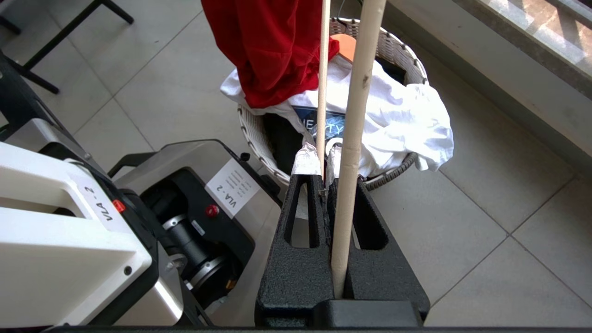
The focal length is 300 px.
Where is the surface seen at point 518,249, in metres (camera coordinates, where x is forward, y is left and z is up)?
(0.738, -0.544, -0.207)

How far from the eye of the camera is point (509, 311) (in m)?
0.716

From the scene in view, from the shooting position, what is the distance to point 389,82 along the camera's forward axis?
532 mm

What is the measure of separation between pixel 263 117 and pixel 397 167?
31.2cm

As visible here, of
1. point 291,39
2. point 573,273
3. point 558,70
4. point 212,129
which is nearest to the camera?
point 291,39

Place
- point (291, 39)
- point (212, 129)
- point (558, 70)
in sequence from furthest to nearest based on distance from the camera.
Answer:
1. point (212, 129)
2. point (558, 70)
3. point (291, 39)

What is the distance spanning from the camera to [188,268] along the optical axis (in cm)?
69.7

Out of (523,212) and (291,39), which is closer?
(291,39)

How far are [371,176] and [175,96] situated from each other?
0.804 meters

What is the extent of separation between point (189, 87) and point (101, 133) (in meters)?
0.373

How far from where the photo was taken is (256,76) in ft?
1.688

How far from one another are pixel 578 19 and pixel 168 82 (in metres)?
1.095

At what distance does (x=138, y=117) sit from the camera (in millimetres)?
1062

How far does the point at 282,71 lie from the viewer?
0.489m

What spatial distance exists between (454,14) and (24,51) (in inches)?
62.24

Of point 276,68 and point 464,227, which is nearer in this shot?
point 276,68

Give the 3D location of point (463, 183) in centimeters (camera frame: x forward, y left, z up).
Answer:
(79.8, -43.9, -4.5)

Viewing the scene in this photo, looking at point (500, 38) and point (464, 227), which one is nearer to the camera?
point (500, 38)

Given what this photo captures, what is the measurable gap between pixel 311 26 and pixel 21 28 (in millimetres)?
1459

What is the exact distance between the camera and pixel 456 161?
2.666 ft

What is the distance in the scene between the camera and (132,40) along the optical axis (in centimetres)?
113.0

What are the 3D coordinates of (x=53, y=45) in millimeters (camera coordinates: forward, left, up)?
(1031, 841, 417)

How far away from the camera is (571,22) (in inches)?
21.59
